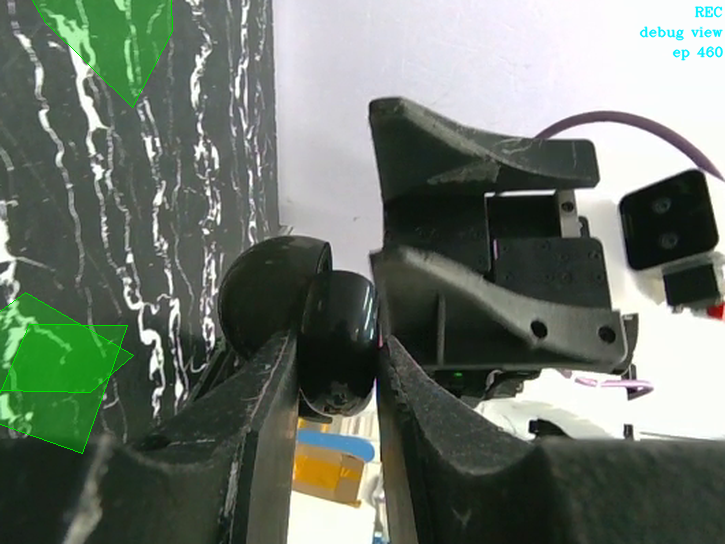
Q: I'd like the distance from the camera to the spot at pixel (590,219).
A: 265 millimeters.
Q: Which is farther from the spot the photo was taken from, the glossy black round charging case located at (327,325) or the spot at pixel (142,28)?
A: The spot at pixel (142,28).
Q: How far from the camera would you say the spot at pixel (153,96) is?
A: 370 millimeters.
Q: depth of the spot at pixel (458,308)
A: 206 millimeters.
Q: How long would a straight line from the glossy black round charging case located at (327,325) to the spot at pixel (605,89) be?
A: 658 millimeters.
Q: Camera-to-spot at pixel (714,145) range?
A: 676 millimeters.
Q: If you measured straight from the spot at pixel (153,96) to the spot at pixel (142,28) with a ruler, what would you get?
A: 45 millimeters.
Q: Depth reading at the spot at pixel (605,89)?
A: 661 millimeters.
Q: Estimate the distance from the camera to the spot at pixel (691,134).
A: 673 millimeters.
